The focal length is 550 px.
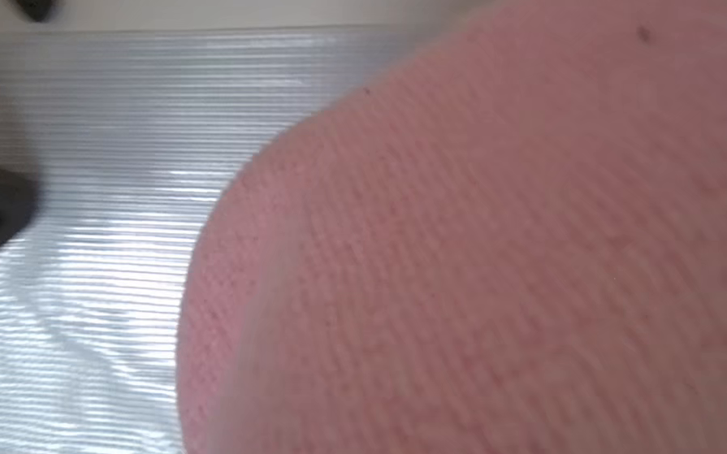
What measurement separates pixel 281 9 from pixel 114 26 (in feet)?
0.174

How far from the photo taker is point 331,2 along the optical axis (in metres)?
0.162

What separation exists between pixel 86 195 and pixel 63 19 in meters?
0.053

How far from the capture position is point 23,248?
0.174m

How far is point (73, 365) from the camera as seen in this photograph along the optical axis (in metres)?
0.184

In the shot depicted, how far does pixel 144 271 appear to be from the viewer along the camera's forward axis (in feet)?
0.581

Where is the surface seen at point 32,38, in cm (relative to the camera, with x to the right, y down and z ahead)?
(-10.8, -5.7, 16.0)

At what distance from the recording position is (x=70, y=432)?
19.0 cm

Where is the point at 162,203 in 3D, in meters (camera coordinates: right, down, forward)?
(-0.067, -0.007, 0.172)

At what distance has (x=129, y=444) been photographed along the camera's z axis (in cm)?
19.1

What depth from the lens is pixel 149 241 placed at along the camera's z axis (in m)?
0.175

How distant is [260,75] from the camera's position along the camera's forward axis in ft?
0.543

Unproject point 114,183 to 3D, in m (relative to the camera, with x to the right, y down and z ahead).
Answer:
(-0.084, -0.013, 0.171)

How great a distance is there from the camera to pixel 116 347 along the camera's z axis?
0.183m
